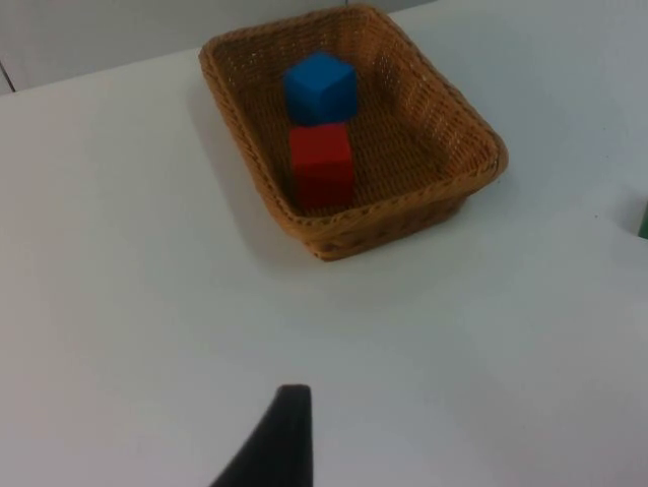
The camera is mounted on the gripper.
- more distant: the red cube at pixel (321, 165) or the spot at pixel (611, 58): The spot at pixel (611, 58)
- camera-to-basket at pixel (385, 226) distance: 49.2 centimeters
- sensor-to-spot at pixel (435, 248) distance: 52.0 centimeters
- the basket at pixel (385, 226)–the red cube at pixel (321, 165) distance: 7.3 centimeters
- nearer the camera, the spot at pixel (331, 98) or the spot at pixel (456, 32): The spot at pixel (331, 98)
- the spot at pixel (613, 392) camera depth: 42.7 centimeters
- depth at the spot at pixel (283, 369): 45.1 centimeters
- distance from camera to the spot at pixel (431, 317): 47.5 centimeters
